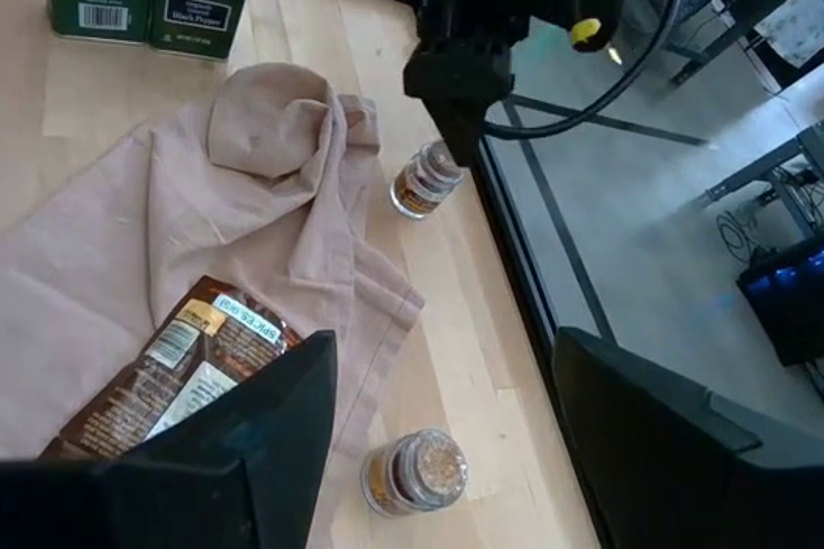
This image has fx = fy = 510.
For alignment with the beige-pink cloth at pixel (133, 301), the direction of travel is left.
From the current fingertip position, the orange-brown packet at pixel (170, 379) is reached by moving 128 millimetres left, 92 millimetres down and 130 millimetres forward.
Moving straight along its axis, the tool tip reaches the level of the beige-pink cloth at pixel (133, 301) after 161 millimetres.
